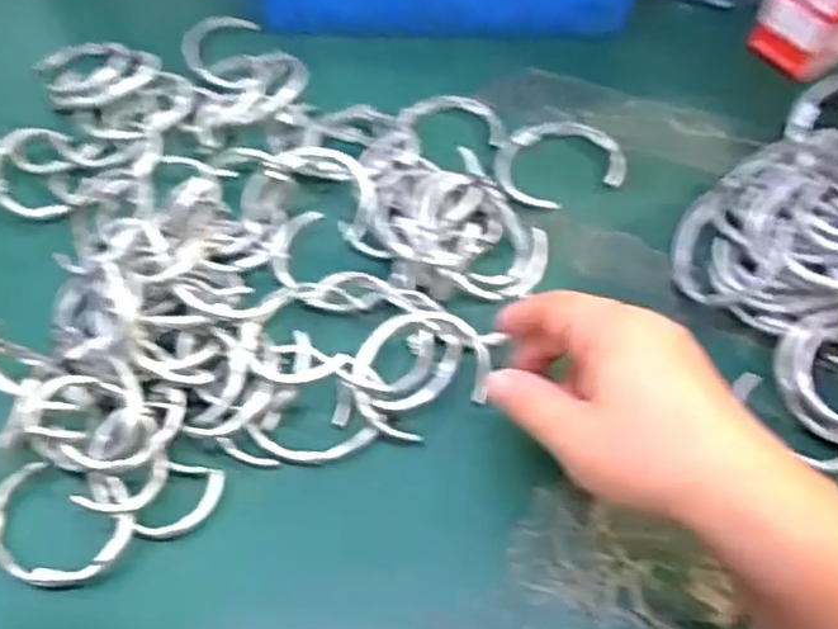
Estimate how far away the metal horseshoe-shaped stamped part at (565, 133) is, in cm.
42.5
